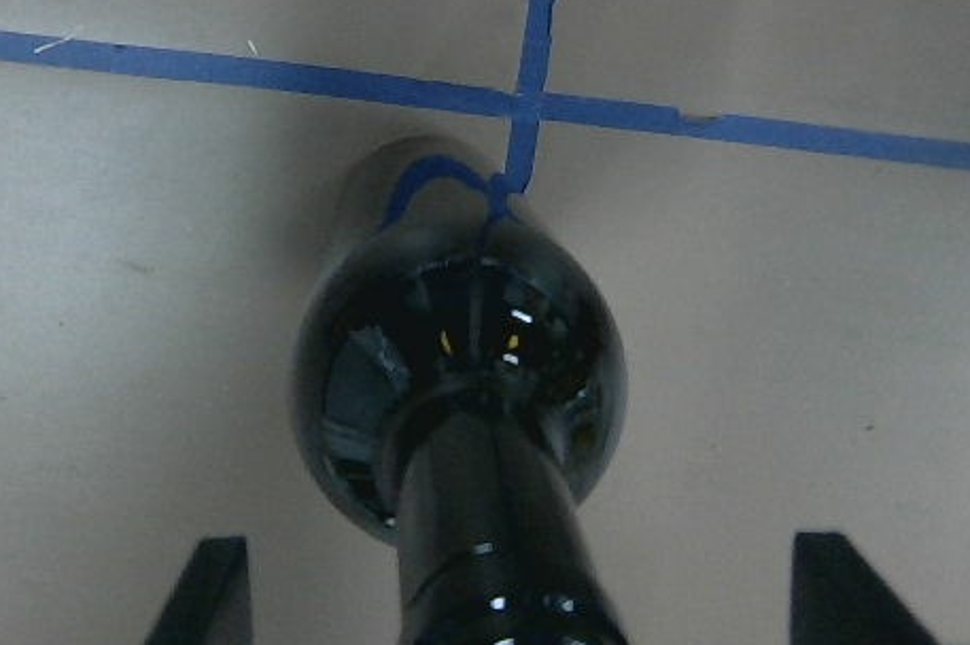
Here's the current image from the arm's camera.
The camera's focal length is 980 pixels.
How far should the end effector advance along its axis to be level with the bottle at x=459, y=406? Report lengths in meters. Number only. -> 0.008
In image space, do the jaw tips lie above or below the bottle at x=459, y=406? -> below
